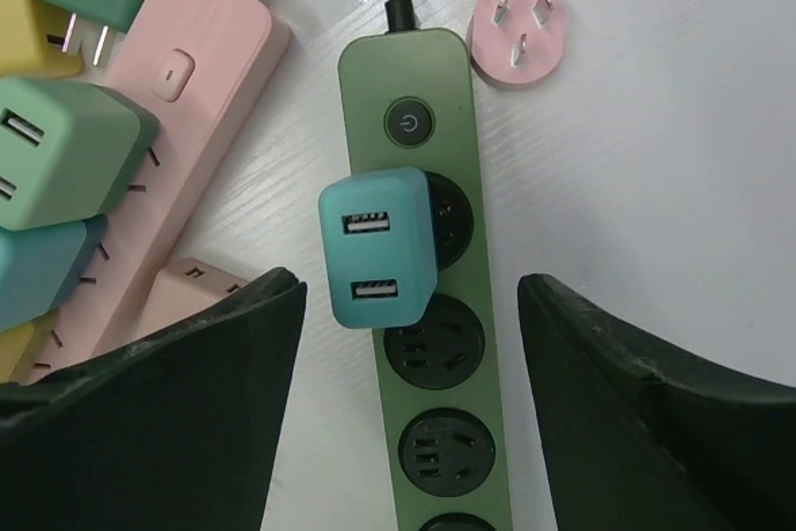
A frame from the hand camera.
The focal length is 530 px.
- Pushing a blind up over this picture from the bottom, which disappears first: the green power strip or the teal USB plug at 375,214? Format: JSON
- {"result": "the teal USB plug"}
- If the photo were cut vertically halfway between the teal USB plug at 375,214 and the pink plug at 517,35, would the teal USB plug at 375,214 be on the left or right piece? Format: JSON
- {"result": "left"}
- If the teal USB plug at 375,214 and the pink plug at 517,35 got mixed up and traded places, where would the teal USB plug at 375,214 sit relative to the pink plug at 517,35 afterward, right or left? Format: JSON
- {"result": "right"}
